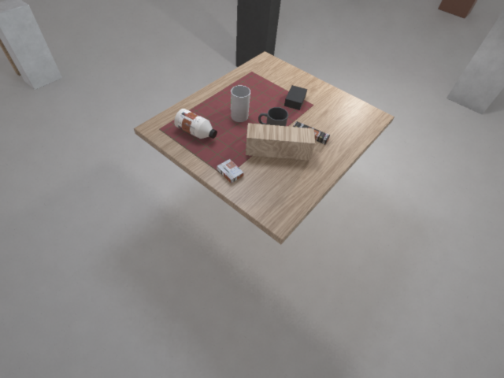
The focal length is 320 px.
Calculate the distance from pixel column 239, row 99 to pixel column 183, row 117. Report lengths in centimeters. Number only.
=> 20
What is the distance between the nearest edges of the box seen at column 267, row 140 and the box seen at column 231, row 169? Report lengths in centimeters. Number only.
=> 6
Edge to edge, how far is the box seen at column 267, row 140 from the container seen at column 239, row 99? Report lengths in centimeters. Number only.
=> 9
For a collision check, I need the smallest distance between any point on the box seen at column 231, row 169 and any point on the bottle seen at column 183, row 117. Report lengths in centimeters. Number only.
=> 10
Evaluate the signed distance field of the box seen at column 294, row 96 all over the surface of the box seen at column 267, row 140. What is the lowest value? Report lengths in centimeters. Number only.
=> 19
